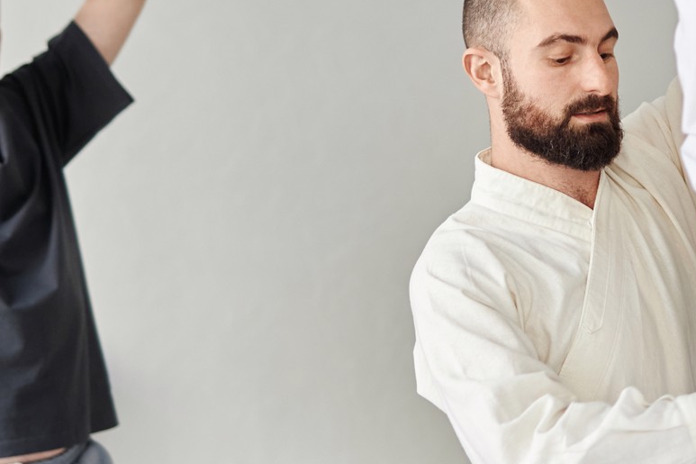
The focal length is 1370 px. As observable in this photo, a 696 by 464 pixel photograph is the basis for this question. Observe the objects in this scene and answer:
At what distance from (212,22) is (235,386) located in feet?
3.70

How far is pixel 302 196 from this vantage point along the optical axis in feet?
14.7

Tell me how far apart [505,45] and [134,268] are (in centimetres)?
278

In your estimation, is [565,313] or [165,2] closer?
[565,313]

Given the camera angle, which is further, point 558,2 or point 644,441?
point 558,2

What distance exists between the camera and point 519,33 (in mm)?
1488

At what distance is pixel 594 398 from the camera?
4.65 ft

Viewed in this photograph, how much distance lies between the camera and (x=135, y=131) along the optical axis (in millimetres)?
4129

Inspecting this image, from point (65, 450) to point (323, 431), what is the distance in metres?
2.45

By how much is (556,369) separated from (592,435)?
0.20 m

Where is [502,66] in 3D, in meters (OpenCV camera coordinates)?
(0.17, -0.19, 1.52)

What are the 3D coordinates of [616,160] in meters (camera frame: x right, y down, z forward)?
(0.32, -0.08, 1.60)

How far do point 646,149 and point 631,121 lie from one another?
0.10 m

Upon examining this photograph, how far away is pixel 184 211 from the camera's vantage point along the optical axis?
4.23 meters

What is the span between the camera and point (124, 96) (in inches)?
94.5

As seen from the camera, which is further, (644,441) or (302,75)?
(302,75)

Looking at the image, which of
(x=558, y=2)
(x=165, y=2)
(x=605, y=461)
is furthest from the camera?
(x=165, y=2)

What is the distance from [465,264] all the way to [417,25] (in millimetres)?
3335

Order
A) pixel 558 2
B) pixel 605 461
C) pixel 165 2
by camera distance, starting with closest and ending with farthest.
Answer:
1. pixel 605 461
2. pixel 558 2
3. pixel 165 2

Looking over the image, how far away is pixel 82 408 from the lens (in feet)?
7.13

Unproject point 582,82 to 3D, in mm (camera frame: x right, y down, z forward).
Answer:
(254, -163, 1466)

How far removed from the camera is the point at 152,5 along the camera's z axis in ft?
13.6

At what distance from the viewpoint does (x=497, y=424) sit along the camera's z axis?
1281mm
